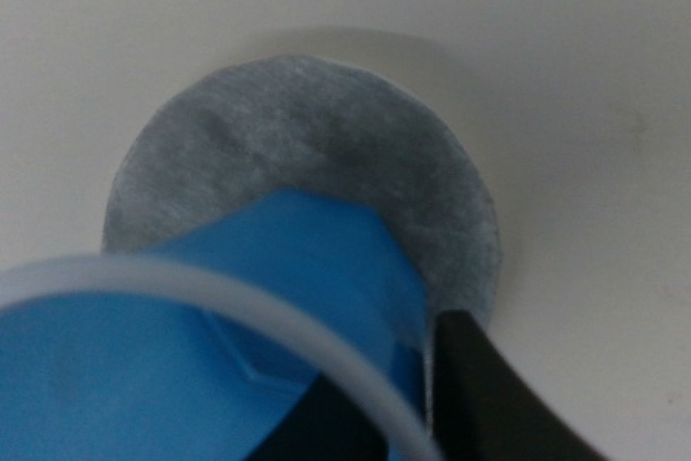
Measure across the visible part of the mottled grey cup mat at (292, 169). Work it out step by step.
Real span ≈ 8.5 cm
Edges: (136, 140), (493, 208)
Apparent span = sqrt((493 - 136)^2 + (208 - 140)^2) = 363 px
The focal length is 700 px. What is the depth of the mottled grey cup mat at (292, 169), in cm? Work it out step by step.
Depth = focal length * real span / apparent span = 700 * 8.5 / 363 = 16.4 cm
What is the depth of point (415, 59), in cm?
15.7
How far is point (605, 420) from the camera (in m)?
0.16
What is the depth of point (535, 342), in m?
0.16
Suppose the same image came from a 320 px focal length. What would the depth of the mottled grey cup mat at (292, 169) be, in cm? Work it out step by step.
Depth = focal length * real span / apparent span = 320 * 8.5 / 363 = 7.5 cm
